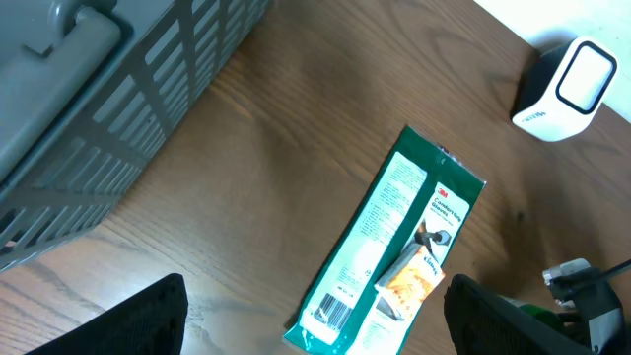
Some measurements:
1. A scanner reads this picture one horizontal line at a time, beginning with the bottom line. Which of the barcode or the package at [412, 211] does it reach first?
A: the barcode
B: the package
A
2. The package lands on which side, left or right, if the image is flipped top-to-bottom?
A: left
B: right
B
